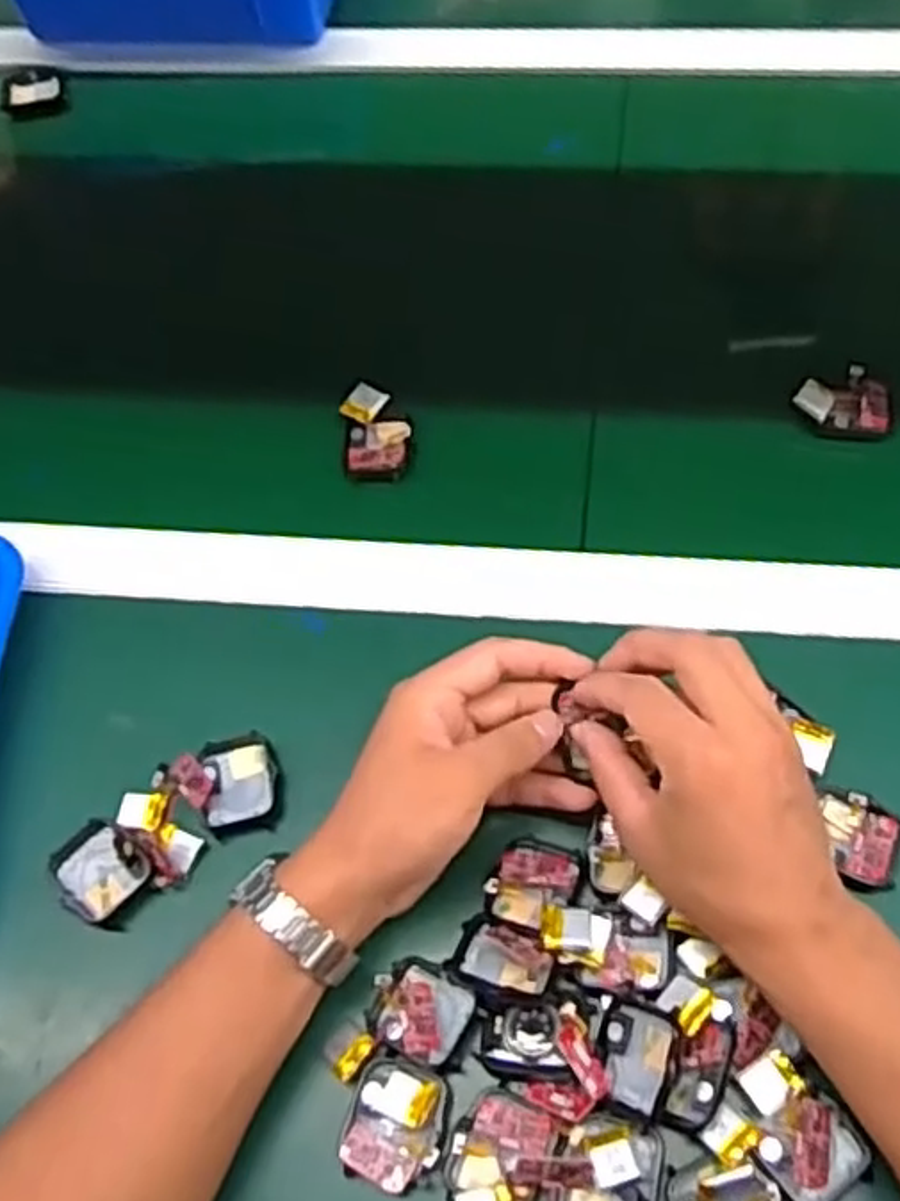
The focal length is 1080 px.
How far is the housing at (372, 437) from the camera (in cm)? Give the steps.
Endpoints: (366, 381), (366, 480)
Physical size ~ 5.6 cm
Size in the image = 480 - 381 = 99 px
Distance = focal length * physical size / size in the image = 1080 * 5.6 / 99 = 61.1 cm
